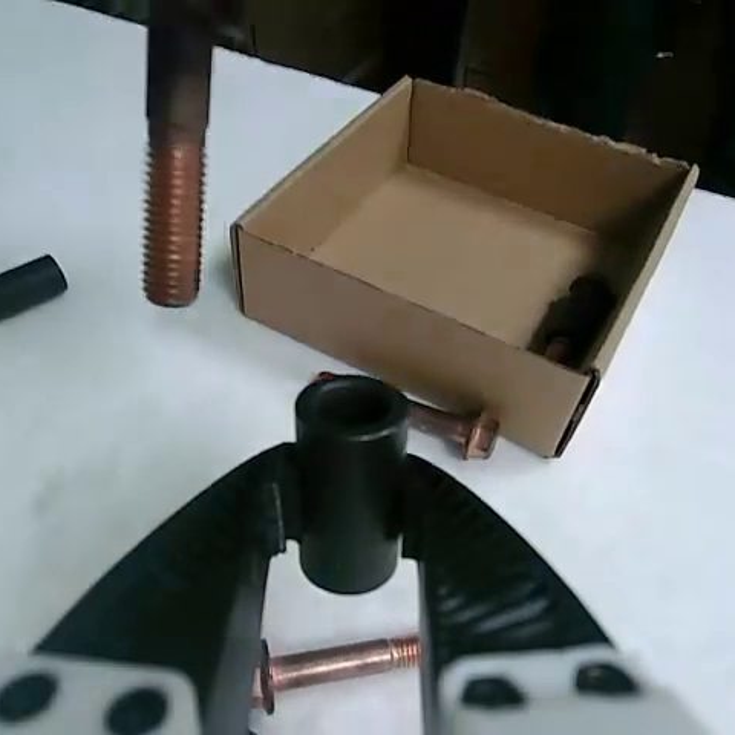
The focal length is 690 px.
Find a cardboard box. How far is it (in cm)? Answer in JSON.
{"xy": [374, 329], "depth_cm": 27.1}
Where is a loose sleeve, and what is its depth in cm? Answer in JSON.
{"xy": [20, 287], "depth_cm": 29.6}
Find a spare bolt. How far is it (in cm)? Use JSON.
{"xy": [435, 421], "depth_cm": 26.8}
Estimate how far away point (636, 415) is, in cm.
28.9
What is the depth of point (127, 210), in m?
0.36
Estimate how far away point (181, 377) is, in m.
0.29
